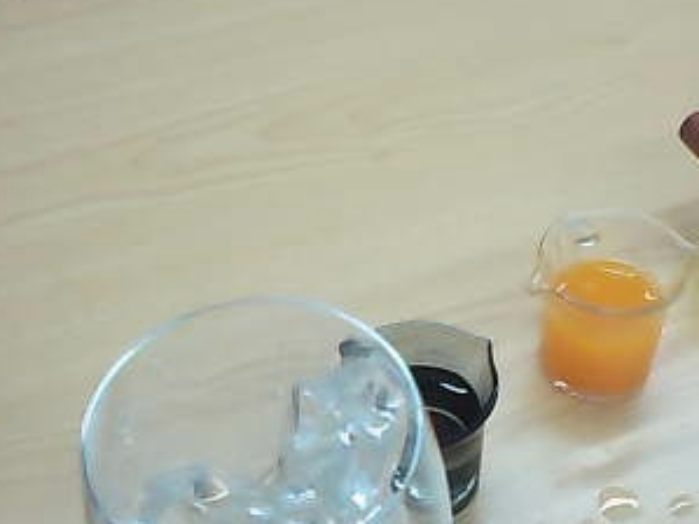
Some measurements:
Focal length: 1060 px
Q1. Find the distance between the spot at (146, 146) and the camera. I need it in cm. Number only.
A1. 57.9

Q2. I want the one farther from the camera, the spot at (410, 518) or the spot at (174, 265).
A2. spot at (174, 265)

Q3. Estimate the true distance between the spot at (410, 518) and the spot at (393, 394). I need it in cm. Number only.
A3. 2.5

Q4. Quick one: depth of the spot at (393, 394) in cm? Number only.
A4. 21.5

